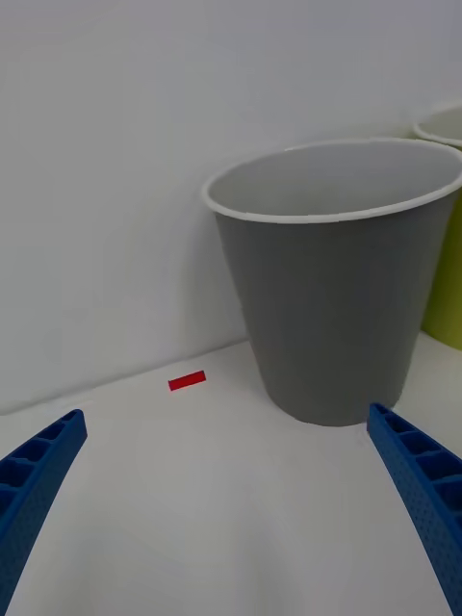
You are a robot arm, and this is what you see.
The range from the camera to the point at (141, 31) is 31.7 centimetres.
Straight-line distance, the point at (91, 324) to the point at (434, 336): 40.2 centimetres.
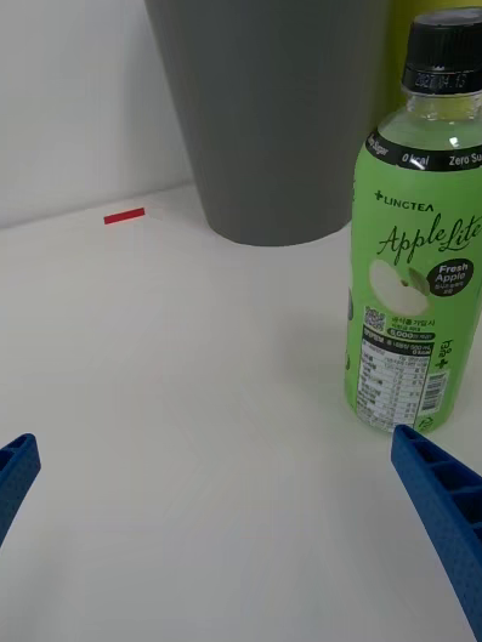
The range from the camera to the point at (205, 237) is 46.5 centimetres.
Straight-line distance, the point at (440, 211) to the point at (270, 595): 17.7 centimetres.
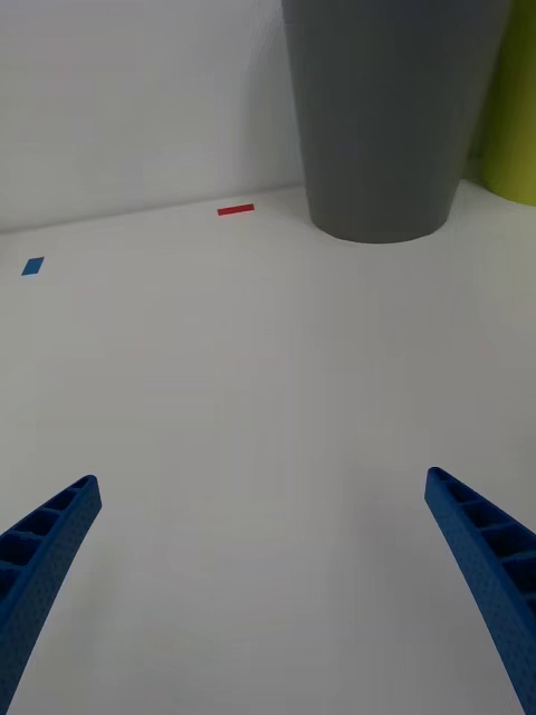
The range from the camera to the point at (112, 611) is 20.5 centimetres.
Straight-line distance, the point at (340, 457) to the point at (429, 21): 31.1 centimetres.
